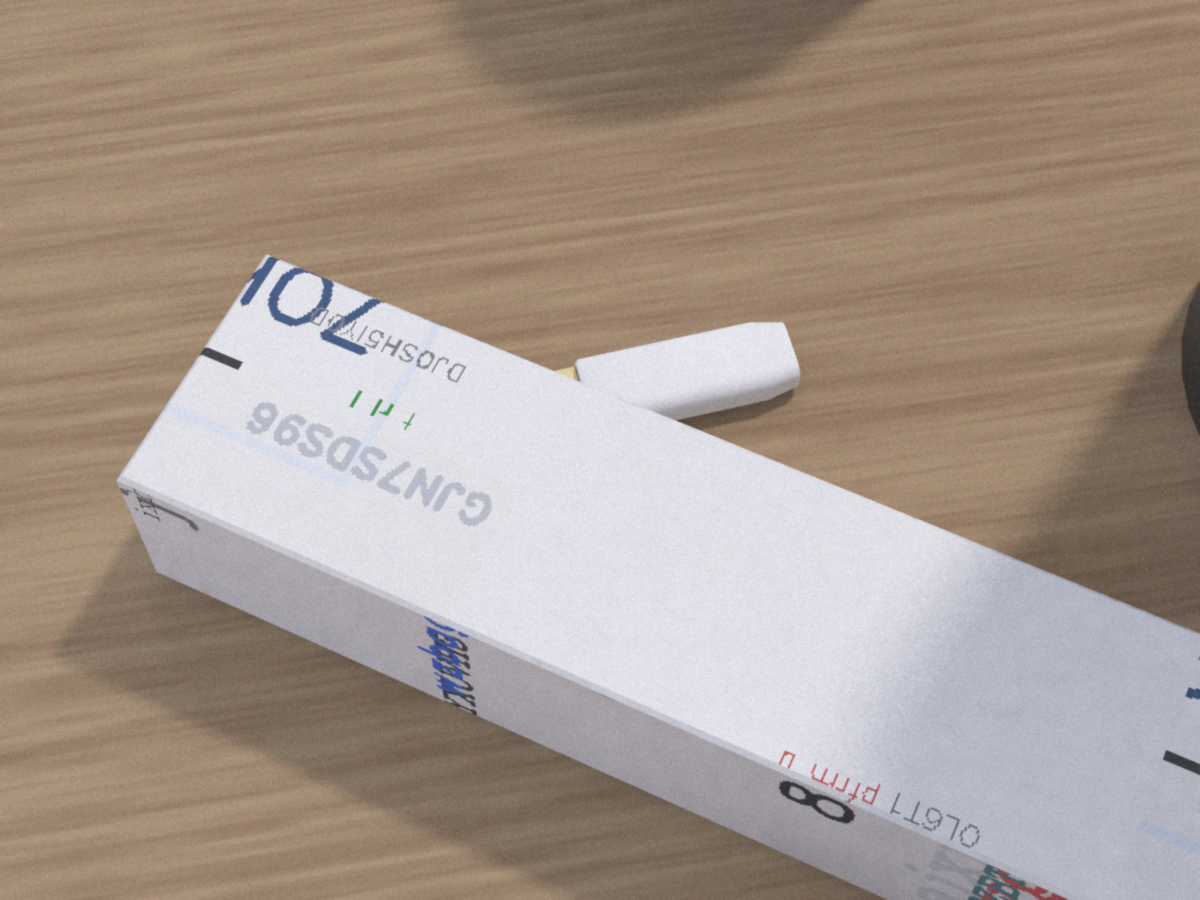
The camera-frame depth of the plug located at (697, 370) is 14.5 inches.
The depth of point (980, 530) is 14.3 inches.
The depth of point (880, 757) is 12.0 inches.
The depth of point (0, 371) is 14.9 inches.
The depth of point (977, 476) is 14.5 inches.
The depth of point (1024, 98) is 16.1 inches.
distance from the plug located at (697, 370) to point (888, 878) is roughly 3.9 inches
